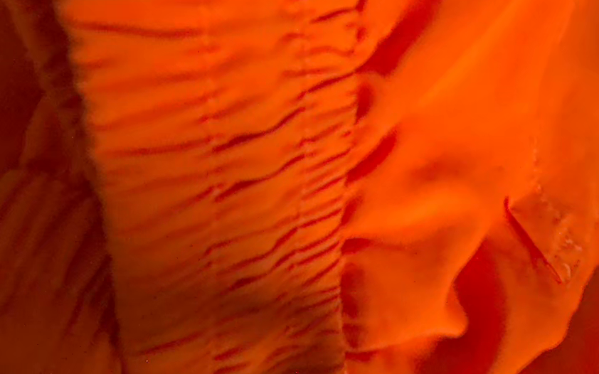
Estimate the camera's range to the spot at (226, 136). In centimeters, please. Roughly is fine. -> 8
Determine whether the spot at (3, 201) is located at a distance greater than 4 cm from the camera. True or false? -> true
The spot at (3, 245) and the spot at (391, 148): which one is nearer to the camera? -> spot at (3, 245)
Tell me how far it is between the spot at (3, 245) and the spot at (391, 148). In centimeters, please. Roughly is fine. -> 8
What depth would a depth sensor at the camera report for the spot at (159, 370) in centimeters? Roughly is fine. -> 8
